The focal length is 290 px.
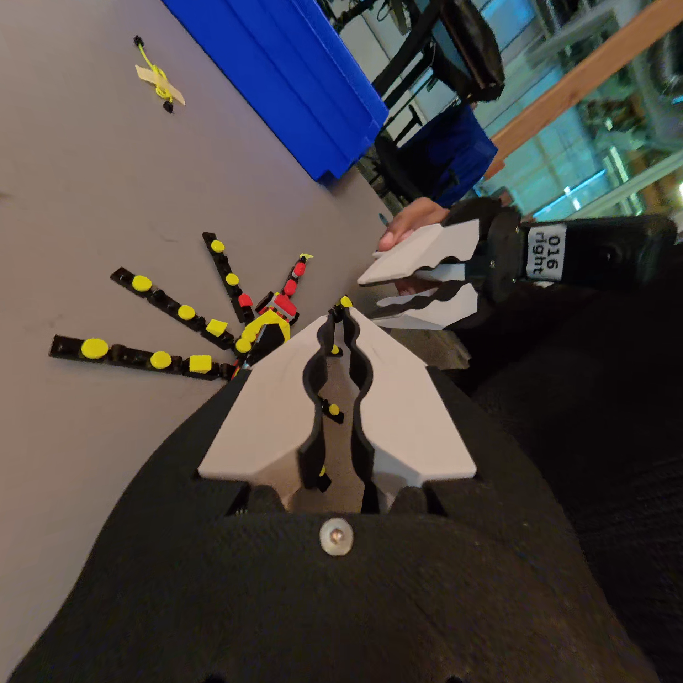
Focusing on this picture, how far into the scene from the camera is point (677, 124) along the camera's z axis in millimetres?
2867

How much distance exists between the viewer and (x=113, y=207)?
160mm

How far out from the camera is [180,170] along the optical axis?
209 mm

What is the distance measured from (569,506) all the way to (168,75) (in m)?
0.449

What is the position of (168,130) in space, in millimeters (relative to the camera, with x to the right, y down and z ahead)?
(-133, -163, 221)

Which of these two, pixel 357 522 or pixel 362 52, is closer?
pixel 357 522

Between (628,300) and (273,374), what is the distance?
0.994 ft

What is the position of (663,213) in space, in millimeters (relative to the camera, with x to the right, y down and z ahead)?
(3557, -1416, 3164)

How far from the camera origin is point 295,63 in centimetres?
30.3

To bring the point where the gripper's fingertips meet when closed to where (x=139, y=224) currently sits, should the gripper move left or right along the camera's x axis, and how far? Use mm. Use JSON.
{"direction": "left", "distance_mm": 117}

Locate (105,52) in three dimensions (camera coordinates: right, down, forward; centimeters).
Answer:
(-17.1, -21.0, 20.8)

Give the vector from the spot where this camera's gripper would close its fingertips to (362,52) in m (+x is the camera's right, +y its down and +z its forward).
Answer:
(0.339, -4.605, 4.432)

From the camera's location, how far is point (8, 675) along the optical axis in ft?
0.253

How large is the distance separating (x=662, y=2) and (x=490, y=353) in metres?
2.914

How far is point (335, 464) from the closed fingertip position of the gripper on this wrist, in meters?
0.103

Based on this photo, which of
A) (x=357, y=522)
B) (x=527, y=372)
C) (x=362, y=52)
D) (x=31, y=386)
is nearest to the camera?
(x=357, y=522)

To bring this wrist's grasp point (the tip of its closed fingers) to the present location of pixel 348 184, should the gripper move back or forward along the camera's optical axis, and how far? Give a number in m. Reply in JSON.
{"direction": "forward", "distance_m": 0.327}

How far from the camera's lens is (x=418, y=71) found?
6.644 ft

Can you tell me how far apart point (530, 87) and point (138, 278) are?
22.196 feet

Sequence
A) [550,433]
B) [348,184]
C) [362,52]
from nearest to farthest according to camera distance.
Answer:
[550,433]
[348,184]
[362,52]

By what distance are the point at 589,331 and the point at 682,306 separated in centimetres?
5.5

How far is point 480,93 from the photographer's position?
3.970 feet

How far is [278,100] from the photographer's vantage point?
0.330 metres

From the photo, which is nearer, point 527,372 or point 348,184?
point 527,372

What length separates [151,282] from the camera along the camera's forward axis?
14.7 cm

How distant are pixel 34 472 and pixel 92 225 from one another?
11.8 cm

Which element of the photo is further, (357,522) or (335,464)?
(335,464)
